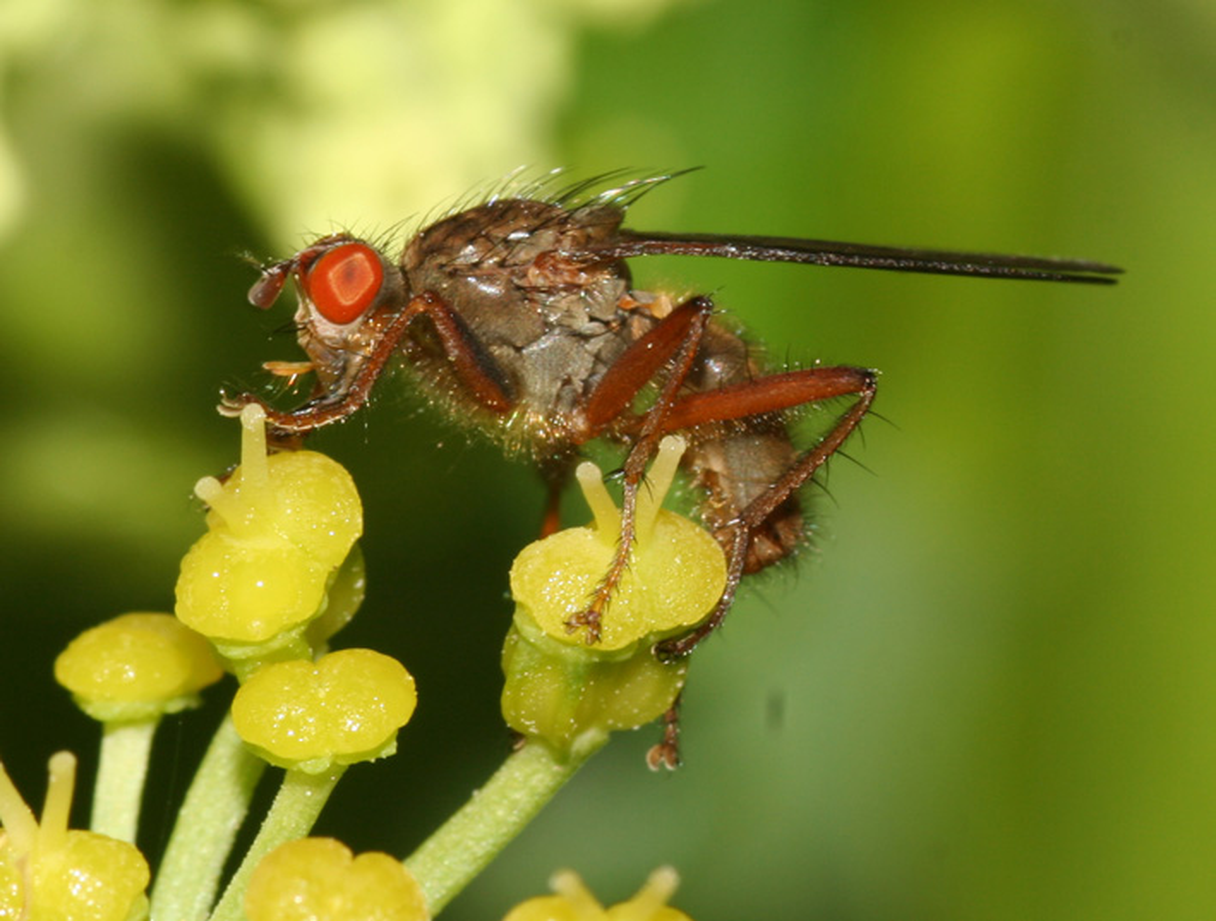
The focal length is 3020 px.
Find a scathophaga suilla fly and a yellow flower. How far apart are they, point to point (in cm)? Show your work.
Scathophaga suilla fly: at (592, 355), depth ≈ 3.7 cm
Yellow flower: at (630, 620), depth ≈ 3.1 cm
Difference across the image ≈ 0.3 cm
Depth difference = 3.7 - 3.1 = 0.6 cm
Total distance = √(difference across the image² + depth difference²) = √(0.3² + 0.6²) = 0.7 cm
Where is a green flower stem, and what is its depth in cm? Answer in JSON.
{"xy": [496, 817], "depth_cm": 3.1}
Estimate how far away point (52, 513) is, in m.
0.038
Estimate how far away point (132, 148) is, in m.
0.038
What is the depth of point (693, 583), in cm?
3.2
